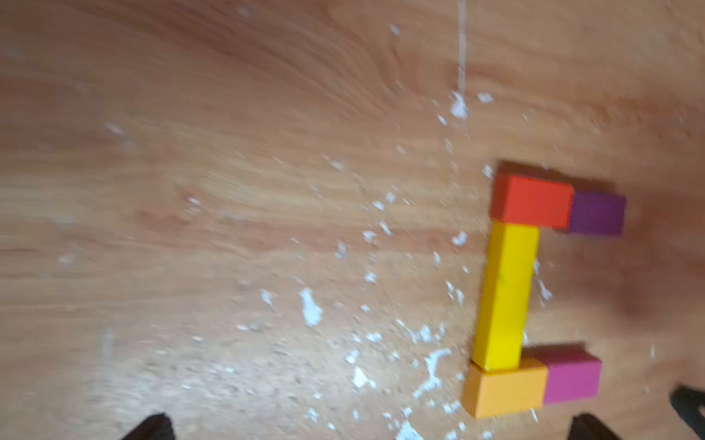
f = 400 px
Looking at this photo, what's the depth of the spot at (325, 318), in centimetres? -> approx. 22.1 cm
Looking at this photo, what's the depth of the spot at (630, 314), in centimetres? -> approx. 33.5 cm
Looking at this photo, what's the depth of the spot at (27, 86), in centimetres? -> approx. 15.8 cm
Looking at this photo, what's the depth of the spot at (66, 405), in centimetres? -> approx. 17.9 cm
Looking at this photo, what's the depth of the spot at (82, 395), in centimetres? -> approx. 18.1 cm
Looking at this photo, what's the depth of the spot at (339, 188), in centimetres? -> approx. 21.4 cm
